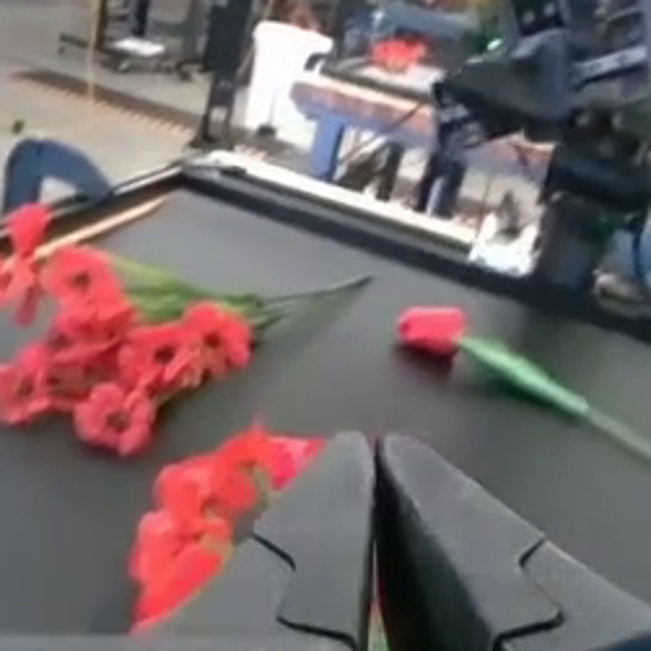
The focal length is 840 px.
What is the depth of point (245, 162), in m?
0.885
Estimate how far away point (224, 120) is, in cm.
445.9
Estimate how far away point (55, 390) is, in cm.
40.7
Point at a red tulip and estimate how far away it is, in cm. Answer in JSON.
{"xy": [431, 322], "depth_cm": 57.0}
